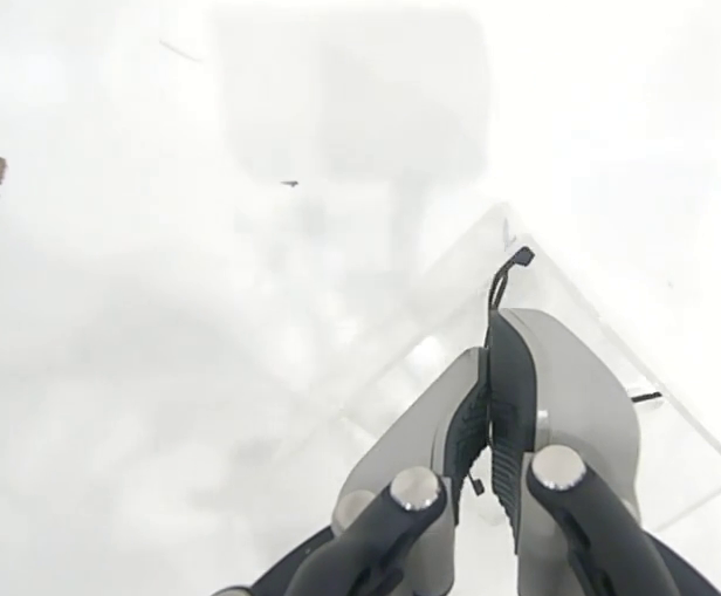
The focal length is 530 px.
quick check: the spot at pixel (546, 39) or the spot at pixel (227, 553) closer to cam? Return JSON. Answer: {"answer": "spot at pixel (546, 39)"}
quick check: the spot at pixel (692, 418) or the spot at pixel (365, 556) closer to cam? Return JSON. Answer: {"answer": "spot at pixel (365, 556)"}
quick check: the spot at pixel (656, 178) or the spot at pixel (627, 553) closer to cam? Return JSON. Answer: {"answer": "spot at pixel (627, 553)"}
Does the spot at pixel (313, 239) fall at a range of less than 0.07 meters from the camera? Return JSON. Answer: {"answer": false}
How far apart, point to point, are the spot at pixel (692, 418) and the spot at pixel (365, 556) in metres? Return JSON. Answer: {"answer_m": 0.145}
